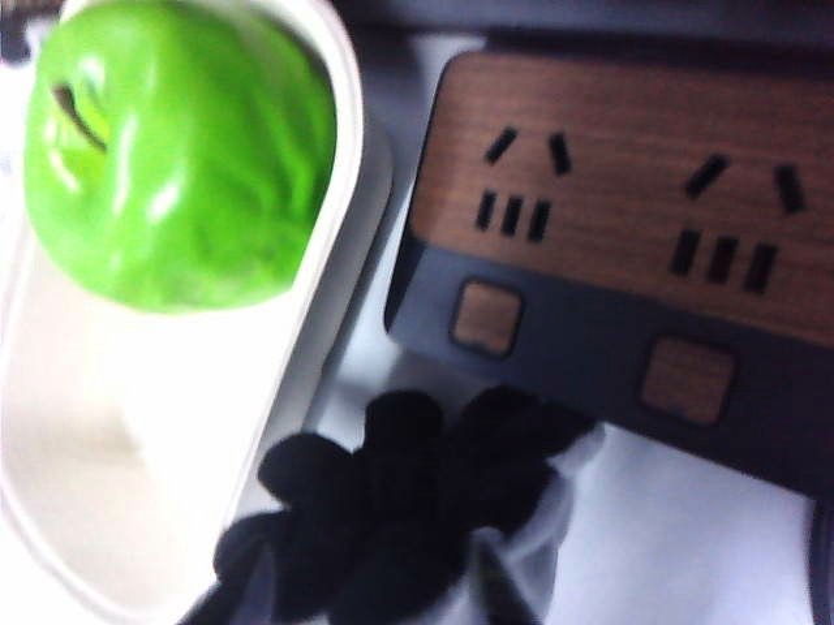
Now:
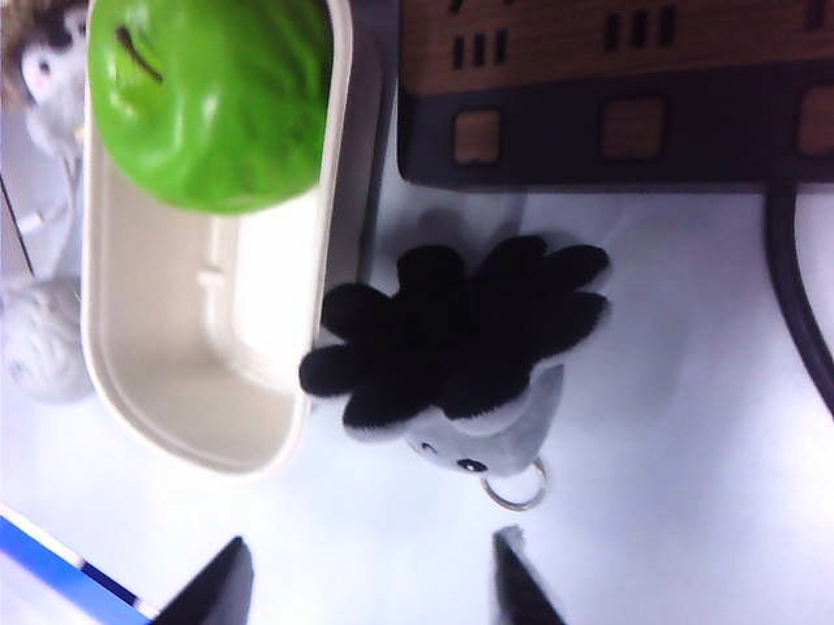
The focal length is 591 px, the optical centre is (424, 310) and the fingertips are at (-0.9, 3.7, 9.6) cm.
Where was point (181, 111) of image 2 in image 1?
[120, 204]
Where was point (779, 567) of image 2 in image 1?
out of view
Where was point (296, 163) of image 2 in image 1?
[260, 282]
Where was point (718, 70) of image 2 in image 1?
[816, 349]
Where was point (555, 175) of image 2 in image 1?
[576, 398]
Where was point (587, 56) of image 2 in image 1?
[646, 271]
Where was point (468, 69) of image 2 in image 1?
[493, 234]
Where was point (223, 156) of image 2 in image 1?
[162, 272]
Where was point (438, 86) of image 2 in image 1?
[452, 241]
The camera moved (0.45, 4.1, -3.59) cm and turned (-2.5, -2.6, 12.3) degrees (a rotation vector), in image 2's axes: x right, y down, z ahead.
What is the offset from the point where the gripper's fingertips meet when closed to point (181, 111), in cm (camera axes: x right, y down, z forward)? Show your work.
Match in image 1: (120, 204)
Lens distortion: small
Without the rotation = (120, 204) rotated by (2.5, 2.6, -12.3) degrees = (133, 244)
Parallax in y = 244 - 111 = 133 px
Pixels from centre = 244 - 310 = -66 px
Depth = (focal length · move down - pixels from centre · move ahead) / parallax = (591 · 4.1 - (-66) · (-3.59)) / 133 = (2423.1 - 236.94) / 133 = 2186.16 / 133 = 16.4 cm
Right of the camera = (x - centre x) · depth / focal length = (181 - 424) · 16.4 / 591 = -6.7 cm
Down from the camera = (y - centre y) · depth / focal length = (111 - 310) · 16.4 / 591 = -5.5 cm
From the fingertips = (right, down, depth) - fingertips = (-6.7, -5.5, 16.4) - (-0.9, 3.7, 9.6) = (-5.8, -9.2, 6.8) cm
Between the fingers? no
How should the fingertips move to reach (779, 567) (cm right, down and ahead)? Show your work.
Match in image 1: out of view, so can't triangulate
Depth by eye ≈ 17.7 cm
Right of the camera = (x - centre x) · depth / focal length = (779 - 424) · 17.7 / 591 = 10.6 cm
Down from the camera = (y - centre y) · depth / focal length = (567 - 310) · 17.7 / 591 = 7.7 cm
From the fingertips = (right, down, depth) - fingertips = (10.6, 7.7, 17.7) - (-0.9, 3.7, 9.6) = (11.5, 4.0, 8.1) cm
Between the fingers? no
